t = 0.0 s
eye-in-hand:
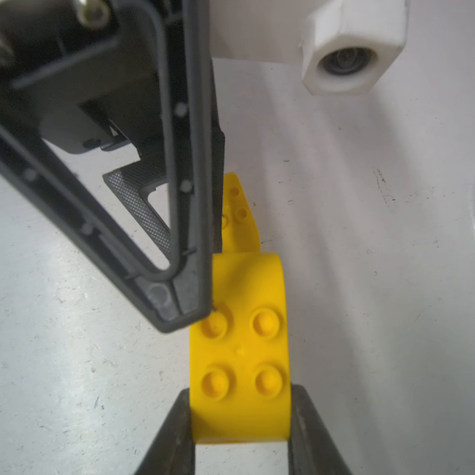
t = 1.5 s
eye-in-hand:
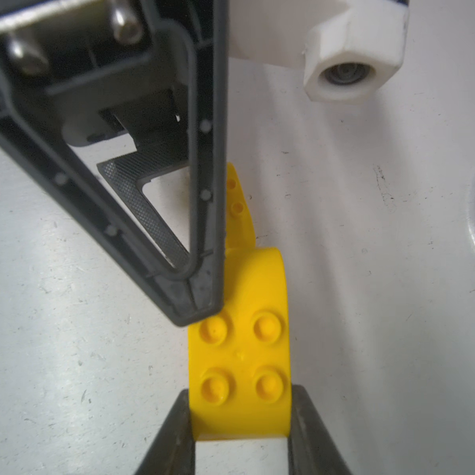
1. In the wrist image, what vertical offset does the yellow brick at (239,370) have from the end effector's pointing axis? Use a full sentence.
According to the wrist camera, the yellow brick at (239,370) sits relative to the claw's center line at 0.8 inches up.
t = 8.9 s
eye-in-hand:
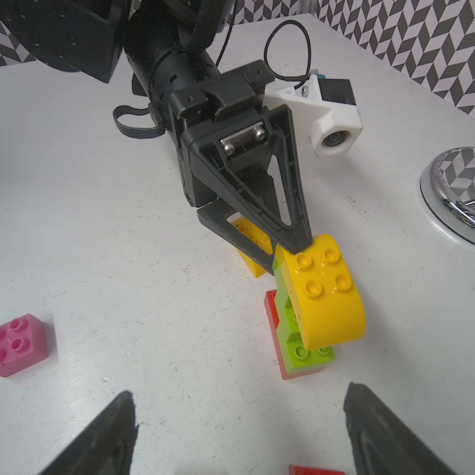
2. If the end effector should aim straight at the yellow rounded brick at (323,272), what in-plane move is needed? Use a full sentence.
For the TCP to aim directly at the yellow rounded brick at (323,272), the required in-plane correction is 2.1 inches right and 0.4 inches up.
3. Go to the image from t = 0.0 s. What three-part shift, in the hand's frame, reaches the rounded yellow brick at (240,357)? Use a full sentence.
In the tool frame, the rounded yellow brick at (240,357) is offset from the fingertips by 0.1 inches right, 0.9 inches up and 0.1 inches back.
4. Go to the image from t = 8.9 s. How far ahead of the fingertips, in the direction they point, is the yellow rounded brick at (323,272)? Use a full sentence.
The gripper's remaining advance to be level with the yellow rounded brick at (323,272) is 2.5 inches.
